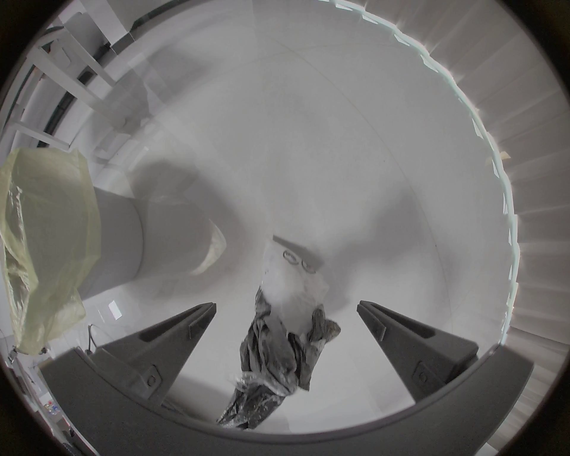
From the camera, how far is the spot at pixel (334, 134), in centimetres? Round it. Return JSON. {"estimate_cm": 24}
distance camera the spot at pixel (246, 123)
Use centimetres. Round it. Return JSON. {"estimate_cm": 23}
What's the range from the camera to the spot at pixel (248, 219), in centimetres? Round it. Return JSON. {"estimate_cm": 23}
